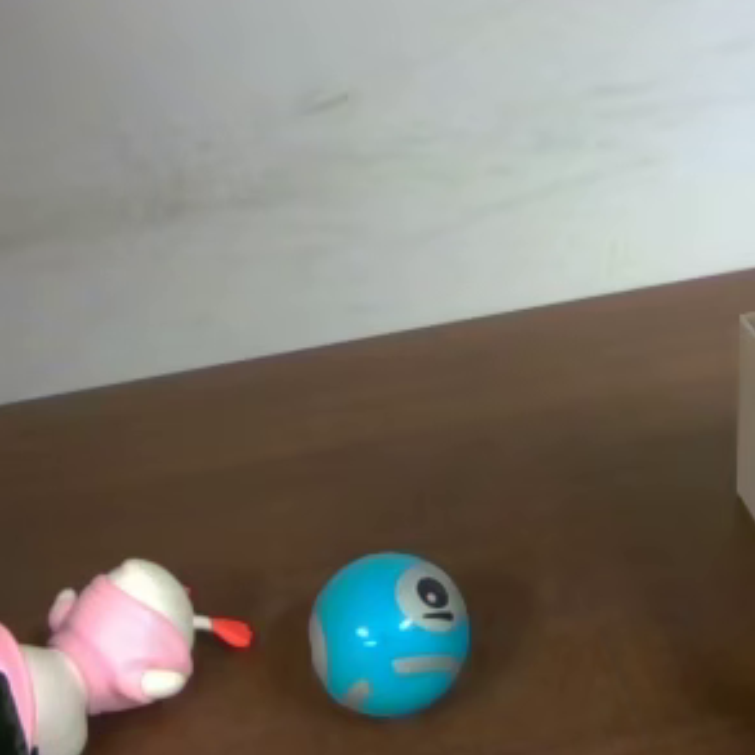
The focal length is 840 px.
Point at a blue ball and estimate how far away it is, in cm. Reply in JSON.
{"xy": [387, 619], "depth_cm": 28.8}
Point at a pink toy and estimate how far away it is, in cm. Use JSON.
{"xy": [112, 663], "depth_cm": 32.0}
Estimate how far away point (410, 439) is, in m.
0.49
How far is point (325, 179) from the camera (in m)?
0.58
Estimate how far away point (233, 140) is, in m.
0.56
